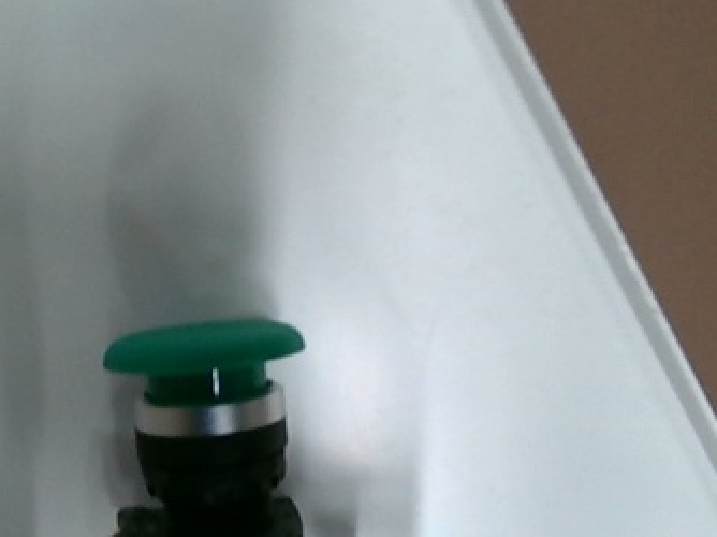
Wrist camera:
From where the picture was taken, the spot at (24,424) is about 7.3 inches away.
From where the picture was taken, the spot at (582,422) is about 8.3 inches away.
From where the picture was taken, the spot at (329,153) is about 7.9 inches away.
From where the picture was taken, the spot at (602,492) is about 8.3 inches away.
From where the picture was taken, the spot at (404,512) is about 7.9 inches away.
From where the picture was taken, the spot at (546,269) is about 8.3 inches away.
